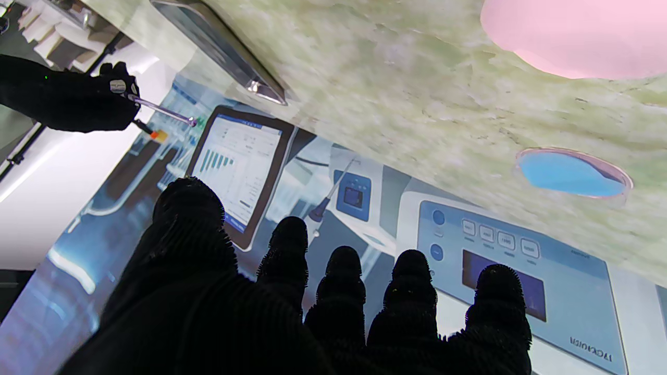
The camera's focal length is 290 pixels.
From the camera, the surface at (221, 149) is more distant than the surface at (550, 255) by 40.9 centimetres.
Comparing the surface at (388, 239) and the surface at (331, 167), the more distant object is the surface at (331, 167).
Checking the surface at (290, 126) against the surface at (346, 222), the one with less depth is the surface at (346, 222).
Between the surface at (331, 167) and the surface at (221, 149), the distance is 39.9 centimetres.
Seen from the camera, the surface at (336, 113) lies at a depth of 40.4 centimetres.
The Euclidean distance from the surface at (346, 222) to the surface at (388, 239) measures 10.3 centimetres.
